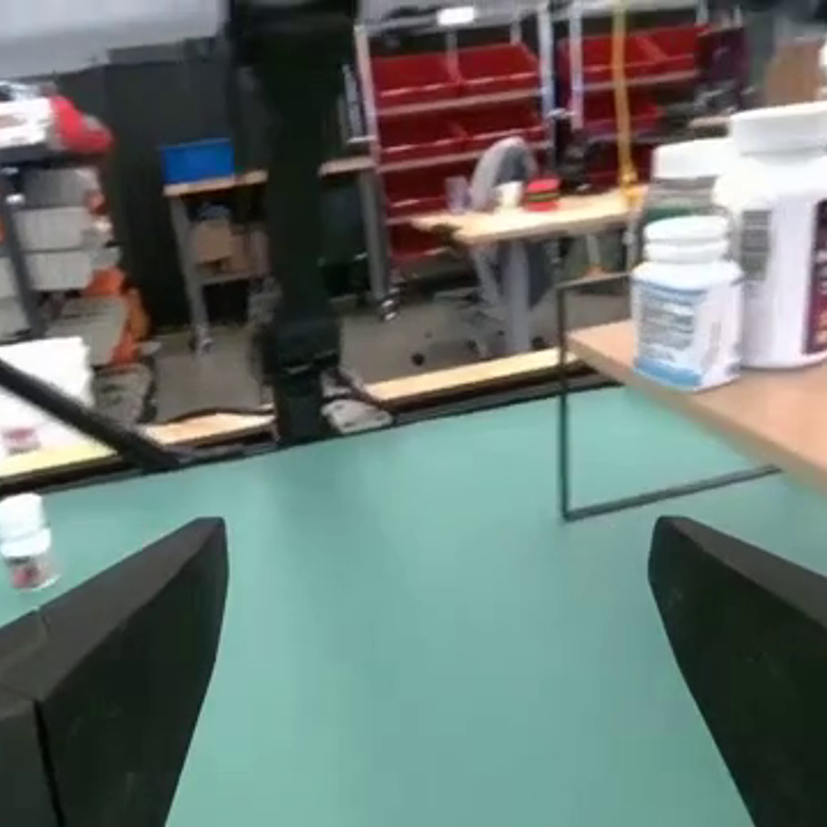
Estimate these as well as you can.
Prompt: What is the projected distance from the fingertips to the white bottle @ x=688, y=276 along the approach direction, in cm?
Response: about 27.5 cm

Prompt: Current distance from fingertips to the white cap @ x=800, y=127, in cm?
Response: about 35.4 cm

Prompt: Work out how far left or right the white bottle @ x=688, y=276 is from the claw. [cm]
Response: 14.9 cm to the right

